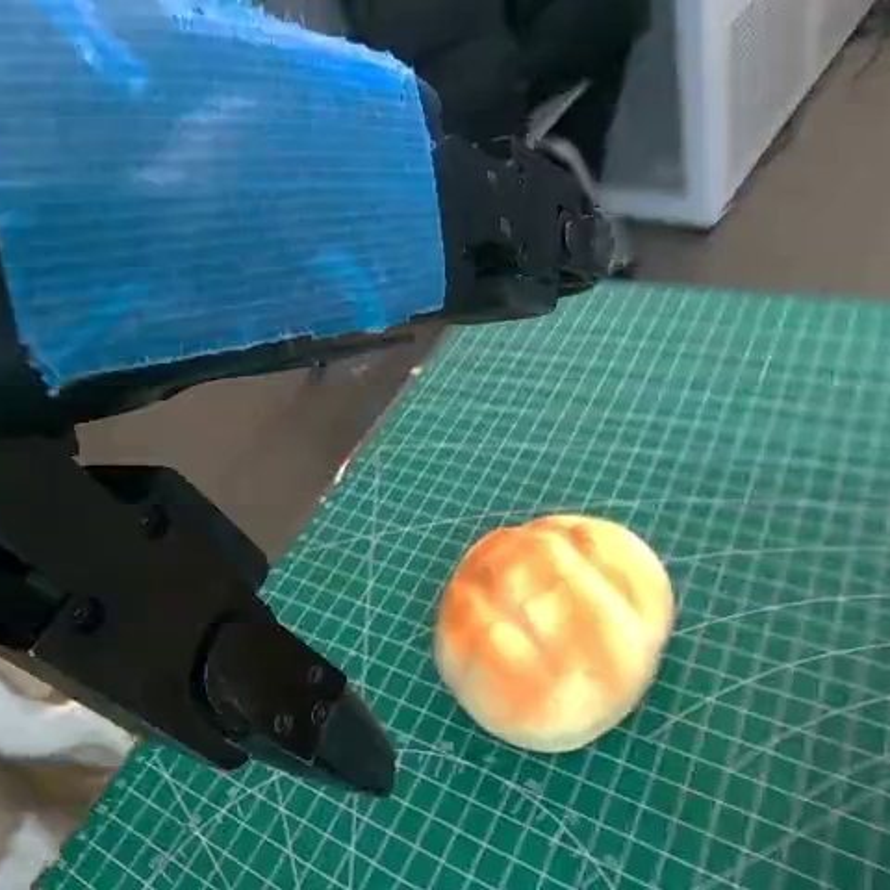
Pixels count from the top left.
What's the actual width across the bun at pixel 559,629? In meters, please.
Around 0.068 m
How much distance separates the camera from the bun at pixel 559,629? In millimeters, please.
Around 210 mm
